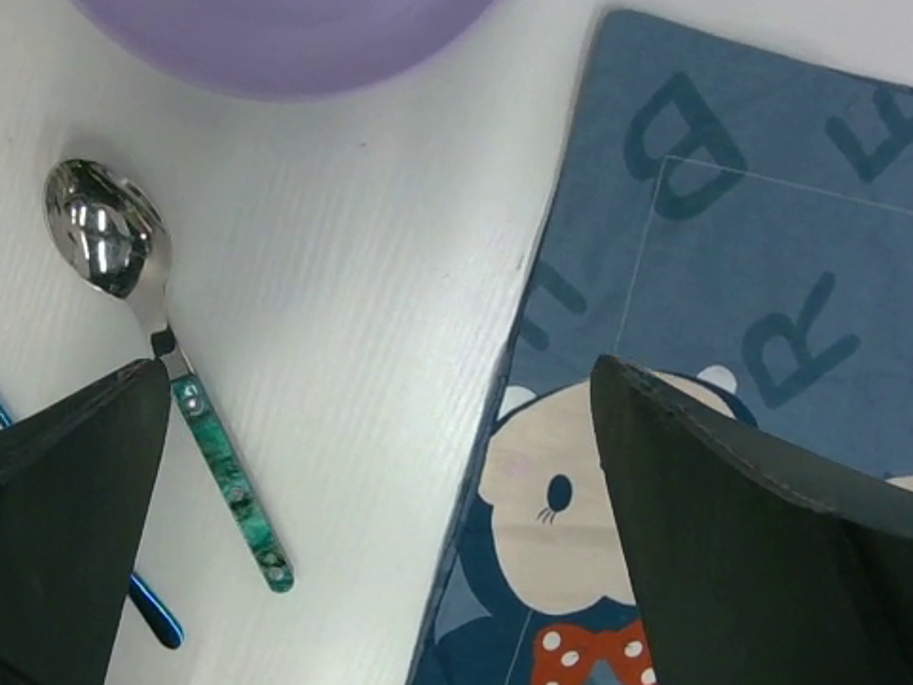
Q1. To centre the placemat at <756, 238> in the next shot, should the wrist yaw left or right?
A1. right

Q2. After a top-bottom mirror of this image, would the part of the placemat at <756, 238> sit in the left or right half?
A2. right

